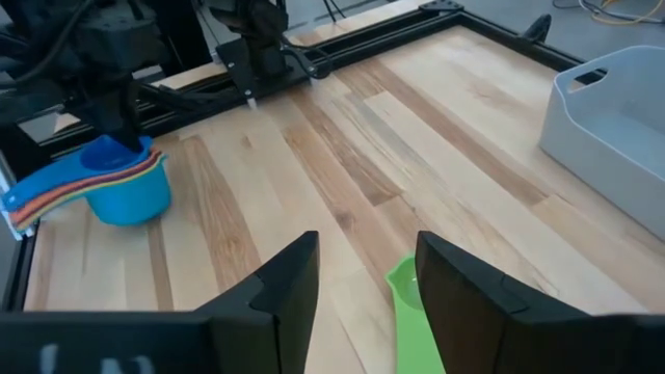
Before grasping, the arm should get the basket near column 613, row 124 into the image centre. Should the camera yaw left or right?
(a) left
(b) right
-> b
If I slice the image with a vertical cut through the gripper, which piece, left or right, would not contain the green handle?
(a) right
(b) left
-> b
